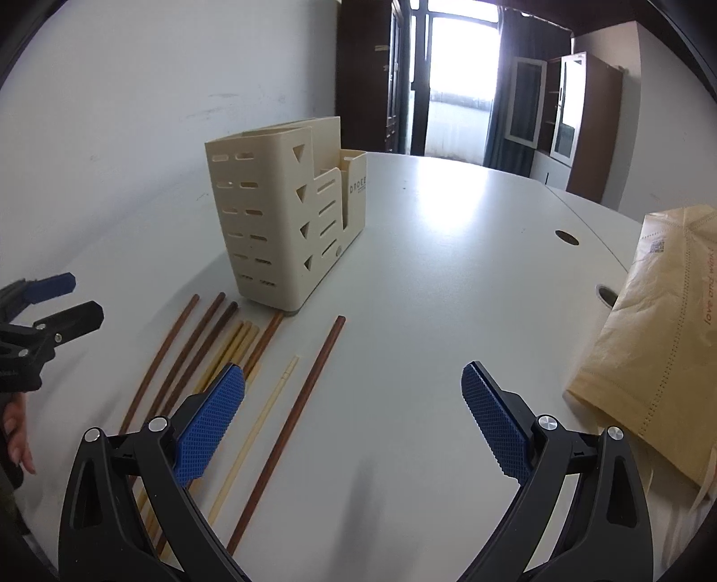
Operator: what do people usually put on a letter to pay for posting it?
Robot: a postage stamp
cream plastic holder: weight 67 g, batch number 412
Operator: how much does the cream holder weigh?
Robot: 67 g
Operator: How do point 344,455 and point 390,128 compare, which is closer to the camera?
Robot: point 344,455
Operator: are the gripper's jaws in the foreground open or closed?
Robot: wide open
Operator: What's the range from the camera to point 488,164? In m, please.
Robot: 2.453
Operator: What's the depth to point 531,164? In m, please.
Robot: 2.136
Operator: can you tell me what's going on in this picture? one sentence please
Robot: a gripper with blue pads is over a white table that has a row of brown and pale chopsticks, a cream plastic holder and a brown paper package on it.
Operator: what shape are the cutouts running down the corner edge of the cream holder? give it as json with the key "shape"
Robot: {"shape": "triangle"}
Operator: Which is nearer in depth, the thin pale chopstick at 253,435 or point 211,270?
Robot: thin pale chopstick at 253,435
